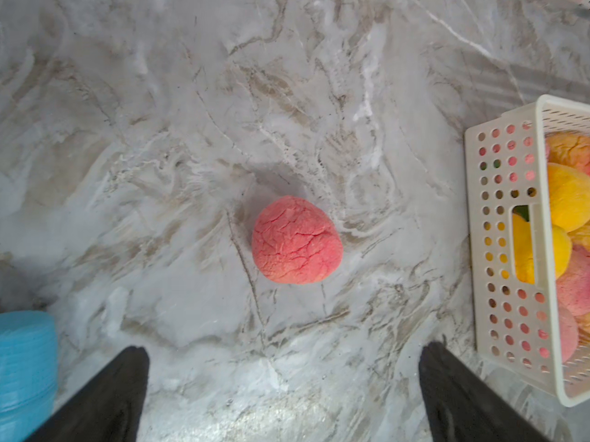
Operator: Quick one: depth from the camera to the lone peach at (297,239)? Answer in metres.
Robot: 0.201 metres
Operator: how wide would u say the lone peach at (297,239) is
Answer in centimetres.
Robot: 5.8 centimetres
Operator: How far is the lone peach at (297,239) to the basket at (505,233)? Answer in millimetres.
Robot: 225 millimetres
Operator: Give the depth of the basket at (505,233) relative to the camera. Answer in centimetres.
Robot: 29.5 centimetres
